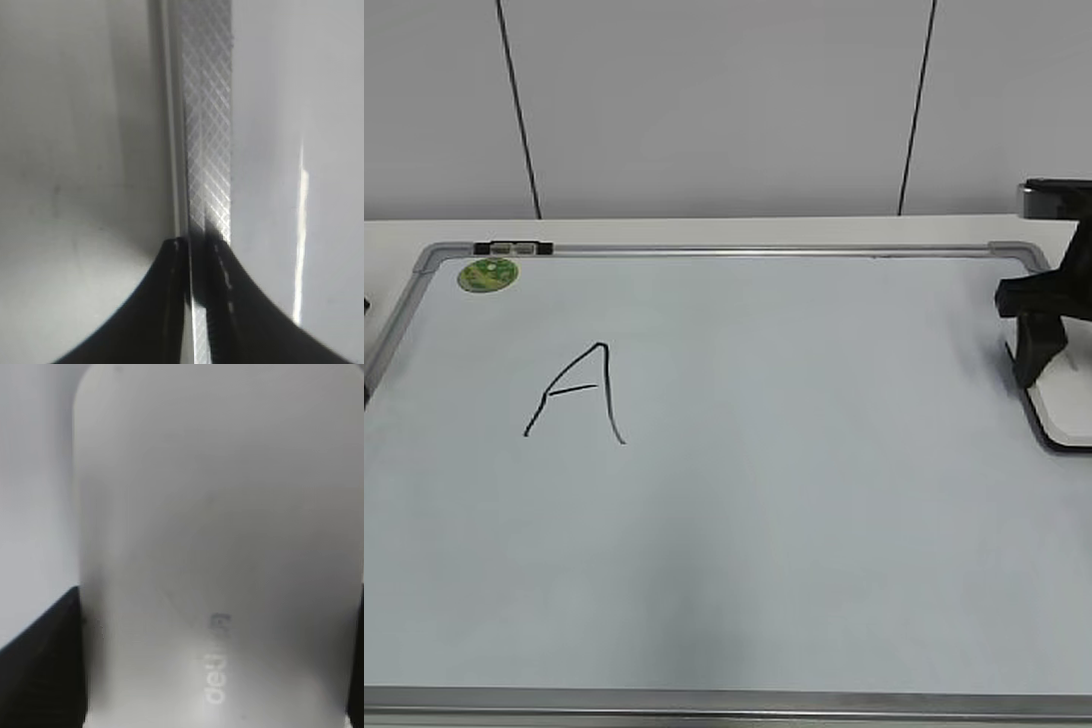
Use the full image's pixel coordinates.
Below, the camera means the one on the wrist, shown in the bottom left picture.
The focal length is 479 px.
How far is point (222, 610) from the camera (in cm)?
10.2
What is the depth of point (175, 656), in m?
0.105
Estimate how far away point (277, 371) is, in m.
0.093
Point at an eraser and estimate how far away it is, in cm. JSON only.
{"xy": [219, 494], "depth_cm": 9.7}
